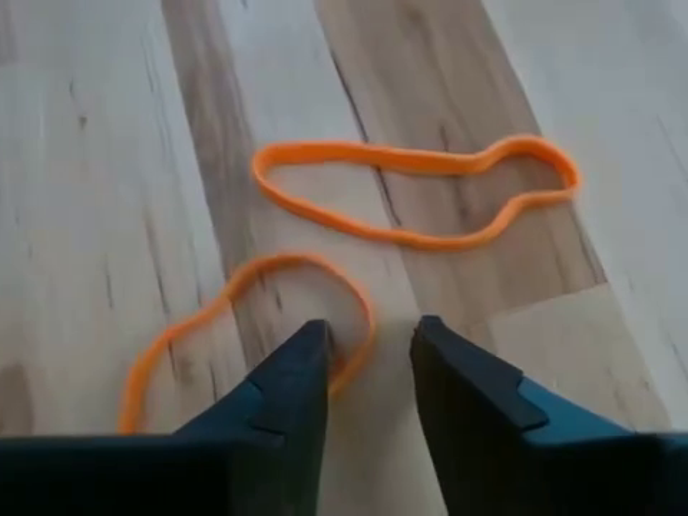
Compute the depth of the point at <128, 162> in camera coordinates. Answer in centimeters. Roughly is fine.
Maybe 13 cm.
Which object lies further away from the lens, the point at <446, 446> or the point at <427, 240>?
I'd go with the point at <427, 240>.
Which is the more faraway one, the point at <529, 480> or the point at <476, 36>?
Looks like the point at <476, 36>.
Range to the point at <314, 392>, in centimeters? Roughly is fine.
That's 7 cm.
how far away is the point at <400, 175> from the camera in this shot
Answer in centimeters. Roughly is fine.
About 12 cm from the camera.
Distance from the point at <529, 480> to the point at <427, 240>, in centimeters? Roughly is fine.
About 7 cm, straight-line.
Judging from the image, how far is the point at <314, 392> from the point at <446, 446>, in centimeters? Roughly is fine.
That's roughly 3 cm.
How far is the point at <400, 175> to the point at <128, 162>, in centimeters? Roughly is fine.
Somewhere around 8 cm.
